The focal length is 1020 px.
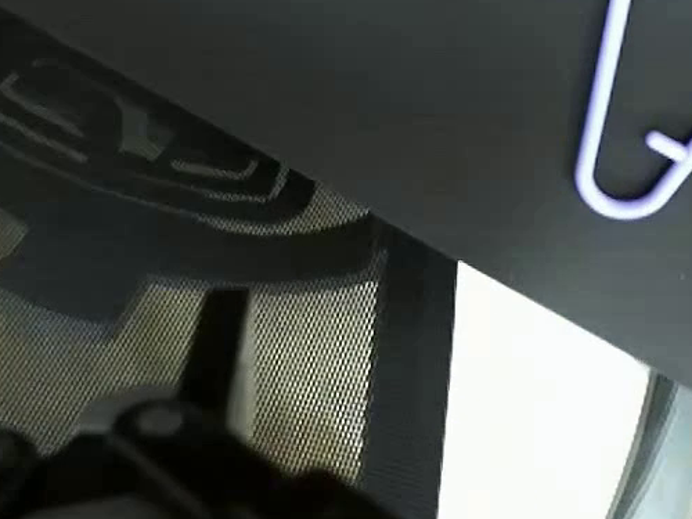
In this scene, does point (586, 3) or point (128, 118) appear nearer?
point (586, 3)

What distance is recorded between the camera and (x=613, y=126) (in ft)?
1.29

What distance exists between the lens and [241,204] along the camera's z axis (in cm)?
58.4

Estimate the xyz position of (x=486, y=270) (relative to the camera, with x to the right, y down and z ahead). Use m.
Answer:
(0.061, 0.005, 0.444)

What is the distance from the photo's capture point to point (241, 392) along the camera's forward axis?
0.437ft

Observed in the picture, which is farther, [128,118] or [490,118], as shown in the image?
[128,118]

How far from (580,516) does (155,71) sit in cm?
28.9

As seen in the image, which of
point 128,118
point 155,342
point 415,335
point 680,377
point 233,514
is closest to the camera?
point 233,514

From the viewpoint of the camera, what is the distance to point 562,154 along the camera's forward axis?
1.333 ft

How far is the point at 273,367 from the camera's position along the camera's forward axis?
1.769 ft

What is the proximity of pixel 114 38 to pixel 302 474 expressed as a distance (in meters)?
0.37

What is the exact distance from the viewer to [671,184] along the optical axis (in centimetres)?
39.7

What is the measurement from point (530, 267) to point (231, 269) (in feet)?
0.66

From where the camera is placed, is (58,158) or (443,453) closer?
(443,453)

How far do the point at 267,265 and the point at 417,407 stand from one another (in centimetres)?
13.7

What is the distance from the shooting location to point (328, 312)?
55.2 centimetres

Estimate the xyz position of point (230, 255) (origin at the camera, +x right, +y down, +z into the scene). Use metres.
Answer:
(-0.066, -0.003, 0.579)

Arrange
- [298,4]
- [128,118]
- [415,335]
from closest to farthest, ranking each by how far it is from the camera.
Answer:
1. [298,4]
2. [415,335]
3. [128,118]

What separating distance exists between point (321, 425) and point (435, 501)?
0.261 ft

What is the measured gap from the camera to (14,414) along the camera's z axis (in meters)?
0.54

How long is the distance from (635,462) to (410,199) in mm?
168

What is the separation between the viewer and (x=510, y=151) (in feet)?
1.35

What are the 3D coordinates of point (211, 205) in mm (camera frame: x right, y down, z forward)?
(-78, -31, 584)
